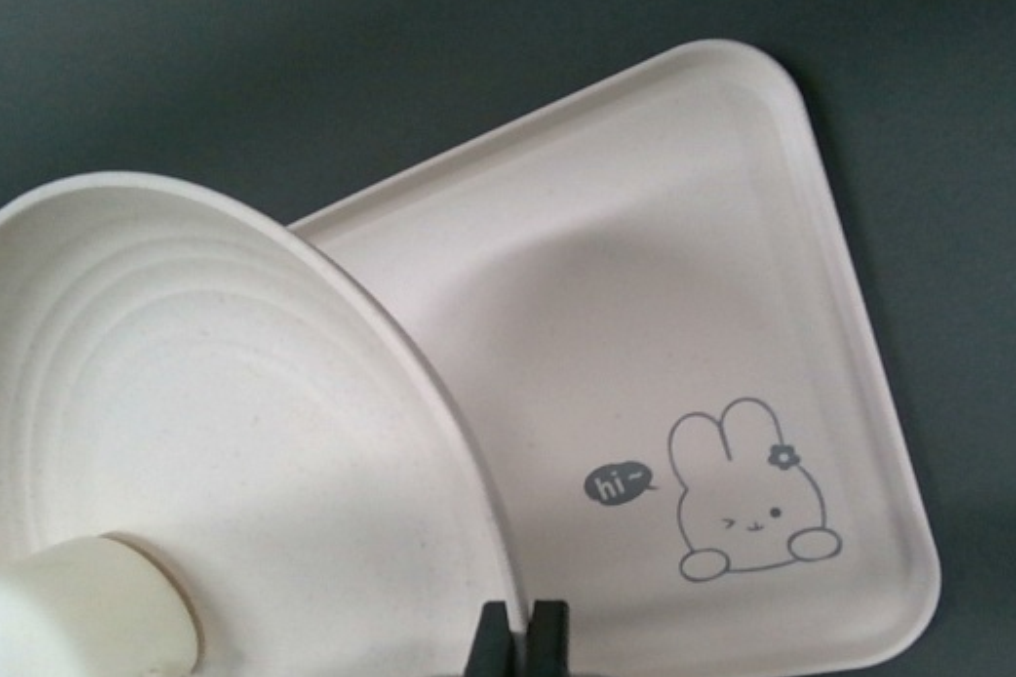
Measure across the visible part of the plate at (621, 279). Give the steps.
Physical size ≈ 22.7 cm
Edges: (527, 118), (782, 675)
Size in the image = sqrt((782 - 527)^2 + (675 - 118)^2) = 613 px
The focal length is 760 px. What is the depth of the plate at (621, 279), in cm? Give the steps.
Distance from the camera = focal length * physical size / size in the image = 760 * 22.7 / 613 = 28.1 cm
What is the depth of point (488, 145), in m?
0.291
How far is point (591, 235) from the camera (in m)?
0.284
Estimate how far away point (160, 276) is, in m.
0.163
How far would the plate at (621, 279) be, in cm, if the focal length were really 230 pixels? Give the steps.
Distance from the camera = focal length * physical size / size in the image = 230 * 22.7 / 613 = 8.5 cm
